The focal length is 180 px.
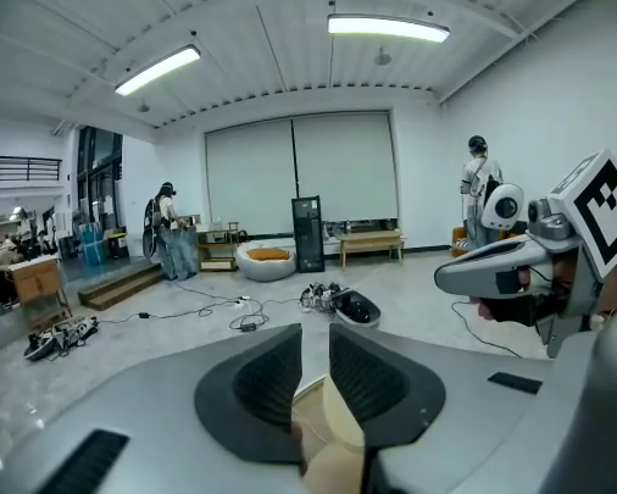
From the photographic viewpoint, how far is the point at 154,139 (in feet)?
9.672

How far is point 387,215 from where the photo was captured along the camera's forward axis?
3.235m

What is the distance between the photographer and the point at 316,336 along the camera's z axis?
133.2 cm

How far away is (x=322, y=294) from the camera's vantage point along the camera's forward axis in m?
1.811

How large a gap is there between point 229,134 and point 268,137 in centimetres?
81.6

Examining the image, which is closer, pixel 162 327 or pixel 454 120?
pixel 162 327

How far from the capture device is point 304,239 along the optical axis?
262.2 centimetres

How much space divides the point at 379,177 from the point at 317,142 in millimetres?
1312

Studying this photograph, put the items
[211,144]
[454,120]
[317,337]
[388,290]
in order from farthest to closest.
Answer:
[211,144], [454,120], [388,290], [317,337]

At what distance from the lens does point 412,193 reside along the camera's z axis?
2.946 metres

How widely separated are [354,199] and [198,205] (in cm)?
298.7

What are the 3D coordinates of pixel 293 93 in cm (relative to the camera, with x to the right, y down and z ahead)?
(-28.4, -269.5, 263.8)

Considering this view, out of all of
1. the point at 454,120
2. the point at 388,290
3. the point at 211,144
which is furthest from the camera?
the point at 211,144

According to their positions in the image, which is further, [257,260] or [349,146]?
[349,146]

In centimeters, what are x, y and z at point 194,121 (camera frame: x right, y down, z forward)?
(-224.9, -242.7, 282.6)

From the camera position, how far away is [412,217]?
9.974 feet

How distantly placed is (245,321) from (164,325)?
0.852m

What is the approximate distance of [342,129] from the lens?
2.968 metres

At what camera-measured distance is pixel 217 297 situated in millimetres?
2084

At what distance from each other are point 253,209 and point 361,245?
212.1 cm

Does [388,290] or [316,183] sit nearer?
[388,290]

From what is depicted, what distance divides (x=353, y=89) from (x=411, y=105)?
1.125 m

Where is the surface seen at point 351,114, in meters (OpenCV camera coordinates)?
(0.794, -2.462, 2.887)
